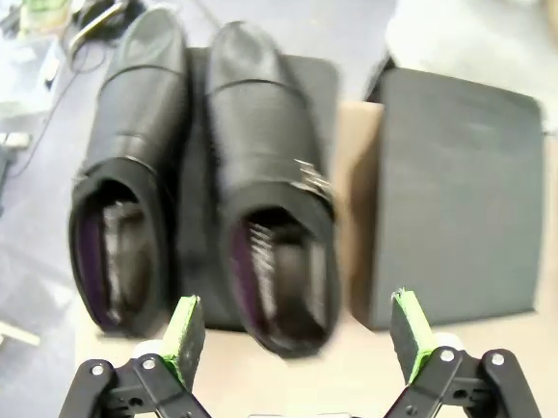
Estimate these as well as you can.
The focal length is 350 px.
- ok so the spot at pixel 47,208 and the loaded stand @ 316,79, which one is further away from the camera in this shot
A. the spot at pixel 47,208
B. the loaded stand @ 316,79
- A
- What depth does the camera see the spot at pixel 99,287 at?
A. 12.9 centimeters
B. 23.4 centimeters
- B
- Who's closer to the camera, the spot at pixel 92,19 or the spot at pixel 427,186?
A. the spot at pixel 427,186
B. the spot at pixel 92,19
- A
- Need the closer of the spot at pixel 61,306 and the spot at pixel 343,94 to the camera.
A. the spot at pixel 343,94
B. the spot at pixel 61,306
- B
- Checking: how far is the spot at pixel 234,219 from my camera right now?
A. 19.9 centimeters
B. 37.0 centimeters
C. 68.7 centimeters
- A
